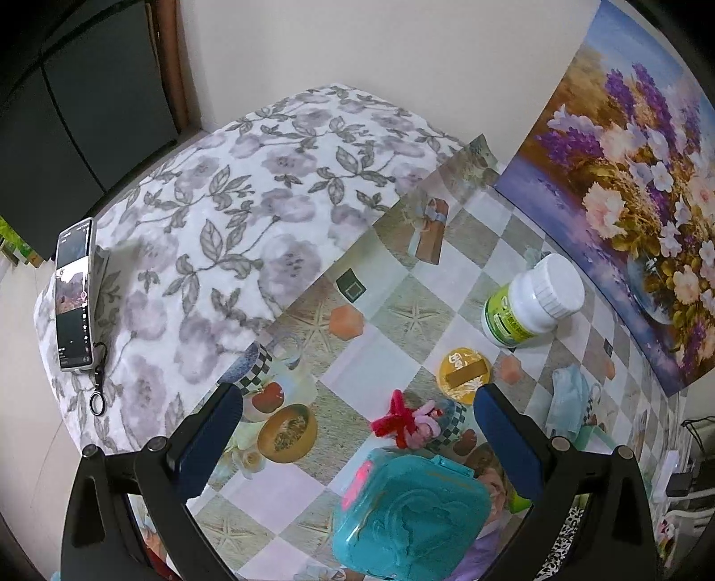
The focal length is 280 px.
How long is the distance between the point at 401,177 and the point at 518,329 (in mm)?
233

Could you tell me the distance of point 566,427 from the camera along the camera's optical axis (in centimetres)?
19.9

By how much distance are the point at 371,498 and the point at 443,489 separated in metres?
0.039

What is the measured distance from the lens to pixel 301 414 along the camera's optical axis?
0.659 feet

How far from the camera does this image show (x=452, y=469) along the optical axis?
0.130 m

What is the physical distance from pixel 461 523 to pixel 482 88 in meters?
0.522

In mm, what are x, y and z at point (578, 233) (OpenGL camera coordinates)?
(320, 107, -287)

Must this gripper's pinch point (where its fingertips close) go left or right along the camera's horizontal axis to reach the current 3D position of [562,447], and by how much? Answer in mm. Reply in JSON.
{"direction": "right", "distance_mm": 64}

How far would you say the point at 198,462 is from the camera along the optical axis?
6.5 cm

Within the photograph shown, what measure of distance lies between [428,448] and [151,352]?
0.874 feet

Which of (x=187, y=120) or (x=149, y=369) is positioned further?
(x=187, y=120)

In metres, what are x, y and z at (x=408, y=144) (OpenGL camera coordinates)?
(0.078, 0.242, -0.351)

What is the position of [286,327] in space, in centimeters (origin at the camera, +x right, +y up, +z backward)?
(-5.5, -1.6, -21.1)

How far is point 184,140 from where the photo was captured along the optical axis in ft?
2.989

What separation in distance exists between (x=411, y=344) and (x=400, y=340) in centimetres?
1.1

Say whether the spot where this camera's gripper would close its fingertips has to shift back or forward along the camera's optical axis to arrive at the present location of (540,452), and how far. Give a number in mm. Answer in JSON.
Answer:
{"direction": "back", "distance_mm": 71}

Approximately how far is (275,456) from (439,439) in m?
0.138

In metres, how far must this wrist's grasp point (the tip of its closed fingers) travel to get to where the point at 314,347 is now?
0.094

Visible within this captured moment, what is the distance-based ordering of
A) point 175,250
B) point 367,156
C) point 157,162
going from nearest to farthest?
point 175,250 < point 367,156 < point 157,162

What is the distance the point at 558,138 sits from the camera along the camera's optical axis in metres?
0.230

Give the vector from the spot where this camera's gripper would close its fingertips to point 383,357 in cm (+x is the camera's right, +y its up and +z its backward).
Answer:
(2.3, -0.8, -10.0)

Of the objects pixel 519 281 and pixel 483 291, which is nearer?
pixel 519 281

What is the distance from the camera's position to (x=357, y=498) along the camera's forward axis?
0.406 ft

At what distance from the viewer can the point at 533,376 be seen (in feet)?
0.793

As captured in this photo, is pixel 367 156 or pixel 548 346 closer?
pixel 548 346

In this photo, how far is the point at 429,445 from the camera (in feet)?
0.683

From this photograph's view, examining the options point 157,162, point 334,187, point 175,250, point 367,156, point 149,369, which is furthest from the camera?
point 157,162
